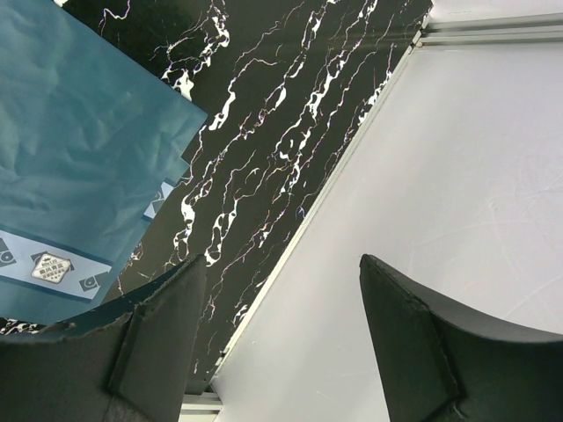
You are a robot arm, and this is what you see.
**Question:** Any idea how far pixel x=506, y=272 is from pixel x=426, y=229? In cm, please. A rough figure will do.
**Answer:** Roughly 11 centimetres in a straight line.

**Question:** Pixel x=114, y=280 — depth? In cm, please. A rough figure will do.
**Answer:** Looks like 40 centimetres.

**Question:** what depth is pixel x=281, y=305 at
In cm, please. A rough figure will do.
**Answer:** The camera is 58 centimetres from pixel x=281, y=305.

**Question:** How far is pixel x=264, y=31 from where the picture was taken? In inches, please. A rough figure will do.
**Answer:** The camera is 16 inches from pixel x=264, y=31.

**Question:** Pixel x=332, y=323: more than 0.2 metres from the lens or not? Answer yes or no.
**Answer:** Yes.

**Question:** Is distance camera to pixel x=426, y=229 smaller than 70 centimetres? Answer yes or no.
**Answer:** Yes.

